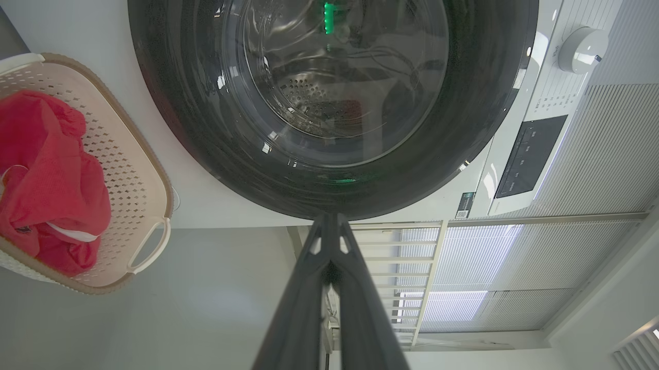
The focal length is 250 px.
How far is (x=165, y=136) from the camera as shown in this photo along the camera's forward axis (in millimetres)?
434

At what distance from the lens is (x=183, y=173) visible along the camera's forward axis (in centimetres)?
47.2

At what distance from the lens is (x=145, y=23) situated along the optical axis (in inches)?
11.45

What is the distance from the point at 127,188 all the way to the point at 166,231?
0.395ft

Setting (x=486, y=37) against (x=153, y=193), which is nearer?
(x=486, y=37)

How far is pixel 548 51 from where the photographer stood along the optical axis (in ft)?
1.066

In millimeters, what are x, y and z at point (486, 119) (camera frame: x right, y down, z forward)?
(217, -109, 344)

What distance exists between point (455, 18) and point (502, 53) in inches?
2.84

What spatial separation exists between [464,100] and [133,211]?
611 millimetres

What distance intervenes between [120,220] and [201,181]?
175mm

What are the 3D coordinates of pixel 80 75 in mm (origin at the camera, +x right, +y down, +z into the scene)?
(-337, -165, 315)

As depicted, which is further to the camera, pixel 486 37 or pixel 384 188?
pixel 384 188

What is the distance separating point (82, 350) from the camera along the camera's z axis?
0.442 meters

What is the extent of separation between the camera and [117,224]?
46.4 cm

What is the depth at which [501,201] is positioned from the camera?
0.477 m

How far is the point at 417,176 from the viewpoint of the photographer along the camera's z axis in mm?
412

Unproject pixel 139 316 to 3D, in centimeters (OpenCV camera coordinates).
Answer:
(-46.1, 28.8, 58.2)

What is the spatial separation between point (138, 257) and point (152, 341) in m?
0.339

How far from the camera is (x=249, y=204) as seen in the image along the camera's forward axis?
49.5cm

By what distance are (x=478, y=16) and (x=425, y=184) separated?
0.230 m
